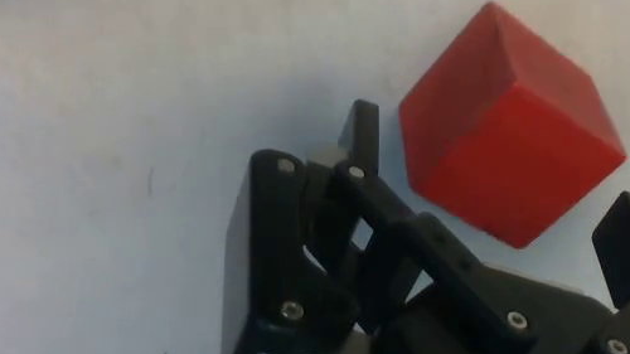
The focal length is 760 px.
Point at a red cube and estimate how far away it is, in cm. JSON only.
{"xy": [512, 137], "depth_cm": 22.6}
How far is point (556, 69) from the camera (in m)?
0.247
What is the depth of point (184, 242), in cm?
31.2
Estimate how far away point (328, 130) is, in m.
0.279
